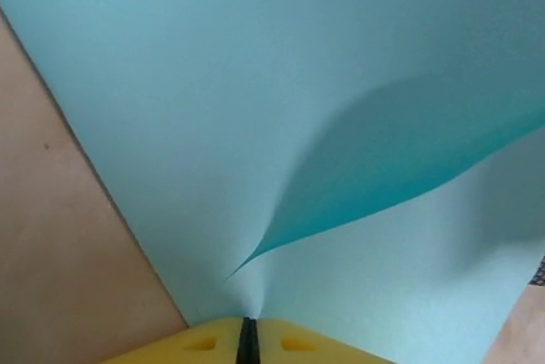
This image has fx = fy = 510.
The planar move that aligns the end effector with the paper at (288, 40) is 0.01 m right and 0.05 m up.
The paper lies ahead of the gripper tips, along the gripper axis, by 0.02 m.
